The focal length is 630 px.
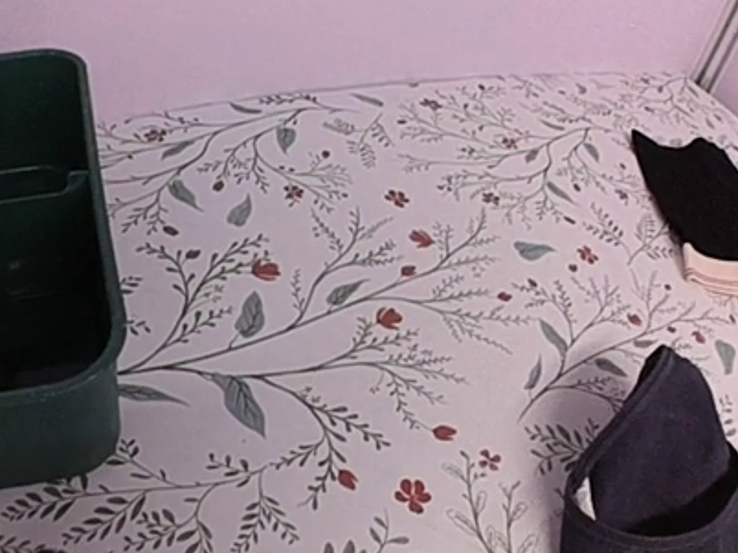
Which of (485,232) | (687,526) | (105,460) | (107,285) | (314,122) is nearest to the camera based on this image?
(107,285)

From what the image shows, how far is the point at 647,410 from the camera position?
11.17 inches

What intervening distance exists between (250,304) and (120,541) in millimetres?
145

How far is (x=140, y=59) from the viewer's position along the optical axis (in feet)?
1.297

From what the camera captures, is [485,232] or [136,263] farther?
[485,232]

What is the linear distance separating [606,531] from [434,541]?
0.078 m

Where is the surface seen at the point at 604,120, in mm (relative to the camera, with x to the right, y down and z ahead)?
(242, -158, 596)

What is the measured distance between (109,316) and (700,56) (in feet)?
2.904

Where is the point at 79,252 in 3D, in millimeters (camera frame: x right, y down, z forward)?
(-139, -12, 280)

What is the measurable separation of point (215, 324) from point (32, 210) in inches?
4.33

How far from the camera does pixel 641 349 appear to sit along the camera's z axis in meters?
0.375

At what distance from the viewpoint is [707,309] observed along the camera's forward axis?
42.2 cm

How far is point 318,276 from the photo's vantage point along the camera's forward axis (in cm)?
35.5

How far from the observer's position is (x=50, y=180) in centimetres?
35.6

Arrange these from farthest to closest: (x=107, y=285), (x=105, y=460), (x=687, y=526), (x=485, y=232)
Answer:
1. (x=485, y=232)
2. (x=687, y=526)
3. (x=105, y=460)
4. (x=107, y=285)

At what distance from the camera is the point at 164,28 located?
1.274 feet

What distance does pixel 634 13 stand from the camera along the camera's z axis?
2.109 ft

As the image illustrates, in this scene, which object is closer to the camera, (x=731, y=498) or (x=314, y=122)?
(x=731, y=498)

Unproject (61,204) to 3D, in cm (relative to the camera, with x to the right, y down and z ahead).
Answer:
(-13.9, -3.3, 25.9)

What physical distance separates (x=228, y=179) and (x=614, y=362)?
10.62 inches

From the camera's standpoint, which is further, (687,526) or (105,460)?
(687,526)

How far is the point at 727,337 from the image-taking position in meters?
0.406

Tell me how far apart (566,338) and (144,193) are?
0.274m
